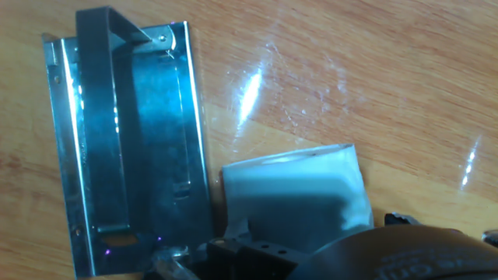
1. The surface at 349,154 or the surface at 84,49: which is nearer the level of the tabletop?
The surface at 349,154.
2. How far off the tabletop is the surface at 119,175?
Approx. 85 mm.
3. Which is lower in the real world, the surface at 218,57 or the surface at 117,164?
The surface at 218,57.
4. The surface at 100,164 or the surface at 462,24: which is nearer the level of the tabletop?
The surface at 462,24.
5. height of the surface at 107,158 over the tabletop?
Approx. 85 mm.
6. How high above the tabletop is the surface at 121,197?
Approx. 85 mm.
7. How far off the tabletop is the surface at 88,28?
Approx. 81 mm.
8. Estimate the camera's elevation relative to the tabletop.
Approx. 275 mm.
